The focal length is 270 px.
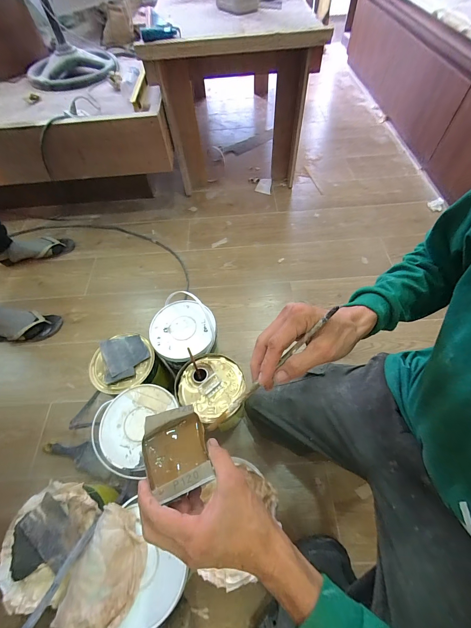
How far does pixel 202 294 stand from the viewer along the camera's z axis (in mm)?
1027

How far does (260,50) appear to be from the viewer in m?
0.894

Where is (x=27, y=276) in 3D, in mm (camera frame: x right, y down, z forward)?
(-875, -160, 1136)

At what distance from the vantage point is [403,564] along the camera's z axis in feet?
1.071

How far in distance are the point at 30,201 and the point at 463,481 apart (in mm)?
1746

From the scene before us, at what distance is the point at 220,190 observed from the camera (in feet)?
4.464

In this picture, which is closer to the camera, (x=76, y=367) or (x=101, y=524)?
(x=101, y=524)

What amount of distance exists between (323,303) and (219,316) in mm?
377

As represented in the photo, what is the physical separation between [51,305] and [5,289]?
0.806 feet

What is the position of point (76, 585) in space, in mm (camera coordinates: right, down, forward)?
(-256, 438, 435)

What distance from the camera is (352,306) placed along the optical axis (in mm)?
336

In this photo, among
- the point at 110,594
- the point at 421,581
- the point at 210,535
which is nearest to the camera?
the point at 210,535

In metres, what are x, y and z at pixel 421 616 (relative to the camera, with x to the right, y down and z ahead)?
(0.197, 0.320, 0.285)

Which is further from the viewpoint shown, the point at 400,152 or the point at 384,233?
the point at 400,152

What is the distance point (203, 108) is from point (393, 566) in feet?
7.706

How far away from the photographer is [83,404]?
83.7cm

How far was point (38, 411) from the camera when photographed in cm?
83.5

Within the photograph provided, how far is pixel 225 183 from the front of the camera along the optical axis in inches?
54.35

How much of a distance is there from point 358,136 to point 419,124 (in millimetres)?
304

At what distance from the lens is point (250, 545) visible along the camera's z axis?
0.817 ft

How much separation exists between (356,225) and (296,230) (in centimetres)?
26.2

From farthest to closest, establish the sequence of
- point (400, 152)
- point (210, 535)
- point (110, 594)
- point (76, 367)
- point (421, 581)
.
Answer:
point (400, 152) > point (76, 367) > point (110, 594) > point (421, 581) > point (210, 535)

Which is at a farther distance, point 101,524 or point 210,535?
point 101,524
